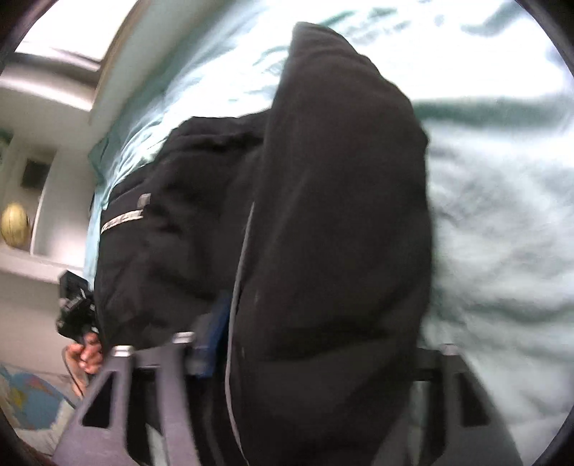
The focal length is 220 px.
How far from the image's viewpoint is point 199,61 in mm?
312

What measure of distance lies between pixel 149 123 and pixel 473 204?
0.64 meters

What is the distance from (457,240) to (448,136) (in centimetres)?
5.7

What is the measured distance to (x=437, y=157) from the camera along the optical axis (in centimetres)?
9.0

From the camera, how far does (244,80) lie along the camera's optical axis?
0.22 metres

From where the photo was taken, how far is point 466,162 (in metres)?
0.08

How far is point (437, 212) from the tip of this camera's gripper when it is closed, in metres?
0.10

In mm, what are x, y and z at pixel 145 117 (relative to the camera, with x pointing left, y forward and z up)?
(393, 461, 347)

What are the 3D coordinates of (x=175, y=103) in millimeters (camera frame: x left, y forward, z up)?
(228, 355, 285)

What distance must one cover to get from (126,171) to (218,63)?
39.8 cm

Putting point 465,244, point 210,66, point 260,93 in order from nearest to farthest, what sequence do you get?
point 465,244
point 260,93
point 210,66

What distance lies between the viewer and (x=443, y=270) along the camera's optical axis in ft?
0.28

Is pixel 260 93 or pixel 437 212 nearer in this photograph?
pixel 437 212

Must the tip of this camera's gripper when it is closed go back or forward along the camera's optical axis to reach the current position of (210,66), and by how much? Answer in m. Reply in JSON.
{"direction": "forward", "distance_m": 0.161}

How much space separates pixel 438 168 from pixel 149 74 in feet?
2.49

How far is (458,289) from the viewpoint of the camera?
0.256 feet

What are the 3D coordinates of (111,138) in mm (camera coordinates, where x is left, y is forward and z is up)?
(737, 649, 437)

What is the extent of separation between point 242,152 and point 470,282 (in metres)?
0.16

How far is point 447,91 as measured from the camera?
8.1 centimetres

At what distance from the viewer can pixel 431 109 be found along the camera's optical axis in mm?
90

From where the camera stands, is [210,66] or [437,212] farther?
[210,66]

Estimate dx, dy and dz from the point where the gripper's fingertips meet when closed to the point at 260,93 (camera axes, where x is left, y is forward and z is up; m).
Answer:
(0.026, 0.065, 0.191)

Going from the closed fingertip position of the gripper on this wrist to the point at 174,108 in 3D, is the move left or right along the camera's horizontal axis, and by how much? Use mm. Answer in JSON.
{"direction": "left", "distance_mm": 226}

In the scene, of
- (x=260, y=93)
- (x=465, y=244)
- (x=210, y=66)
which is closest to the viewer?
(x=465, y=244)

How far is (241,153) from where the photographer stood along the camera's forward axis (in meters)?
0.15

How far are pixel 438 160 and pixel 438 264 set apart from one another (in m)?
0.05
